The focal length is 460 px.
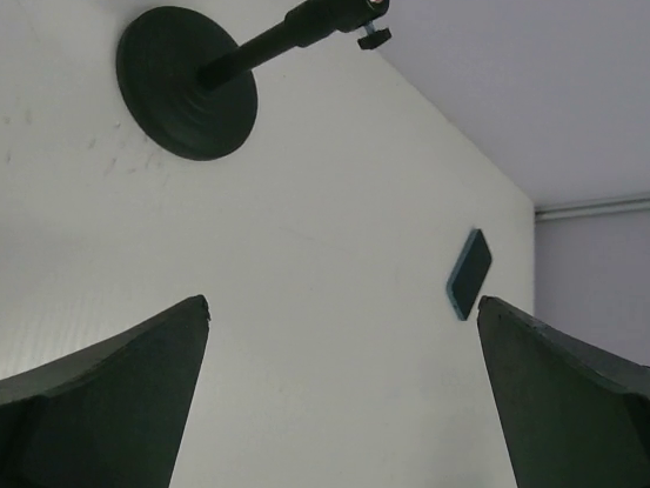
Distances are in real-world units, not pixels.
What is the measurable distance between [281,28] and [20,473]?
10.48 inches

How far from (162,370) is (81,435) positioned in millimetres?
34

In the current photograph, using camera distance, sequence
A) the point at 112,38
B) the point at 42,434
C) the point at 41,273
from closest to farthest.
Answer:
the point at 42,434 → the point at 41,273 → the point at 112,38

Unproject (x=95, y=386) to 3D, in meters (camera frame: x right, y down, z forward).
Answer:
(-0.042, 0.026, 0.085)

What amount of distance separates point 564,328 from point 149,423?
0.977 m

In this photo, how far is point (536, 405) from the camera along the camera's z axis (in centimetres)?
10.1

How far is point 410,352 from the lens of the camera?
55.8 cm

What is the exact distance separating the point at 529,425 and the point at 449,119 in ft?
2.153

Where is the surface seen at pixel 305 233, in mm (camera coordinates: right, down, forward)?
(-19, -10, 443)

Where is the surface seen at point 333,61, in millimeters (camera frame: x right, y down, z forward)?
(9, -199, 507)

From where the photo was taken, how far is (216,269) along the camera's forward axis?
0.365 m

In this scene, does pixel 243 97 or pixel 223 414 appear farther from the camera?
pixel 243 97

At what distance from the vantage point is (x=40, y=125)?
0.285 meters

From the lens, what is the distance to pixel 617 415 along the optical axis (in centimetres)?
7.0

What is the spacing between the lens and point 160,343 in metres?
0.114

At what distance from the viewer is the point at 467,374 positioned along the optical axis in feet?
2.176

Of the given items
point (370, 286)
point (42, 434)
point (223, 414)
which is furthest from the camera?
point (370, 286)

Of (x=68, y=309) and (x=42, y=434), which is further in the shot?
(x=68, y=309)

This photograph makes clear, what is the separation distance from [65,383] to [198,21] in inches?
13.26

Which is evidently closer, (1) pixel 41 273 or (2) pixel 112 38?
(1) pixel 41 273

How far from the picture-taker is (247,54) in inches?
12.04

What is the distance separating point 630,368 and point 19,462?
0.339ft

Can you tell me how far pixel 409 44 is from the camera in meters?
0.552
